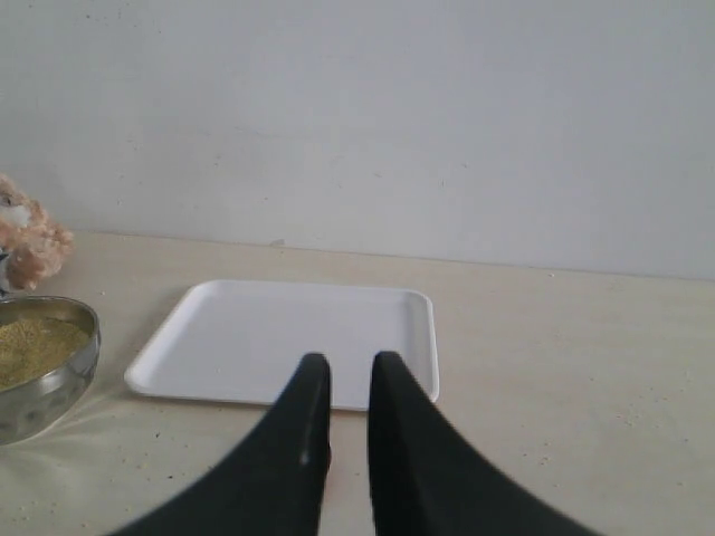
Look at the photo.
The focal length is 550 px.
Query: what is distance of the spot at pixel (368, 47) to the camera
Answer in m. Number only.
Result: 0.600
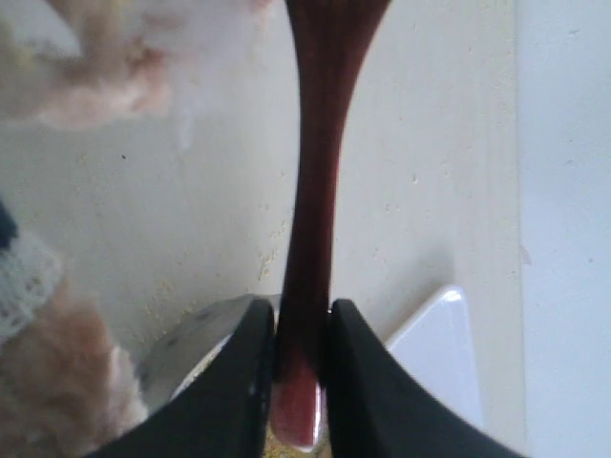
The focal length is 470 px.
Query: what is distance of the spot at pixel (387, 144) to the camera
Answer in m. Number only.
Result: 0.328
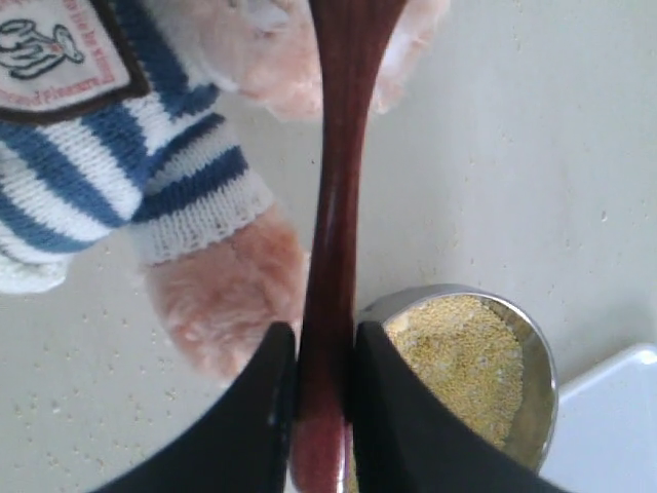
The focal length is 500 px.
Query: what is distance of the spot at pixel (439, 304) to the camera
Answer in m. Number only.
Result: 0.265
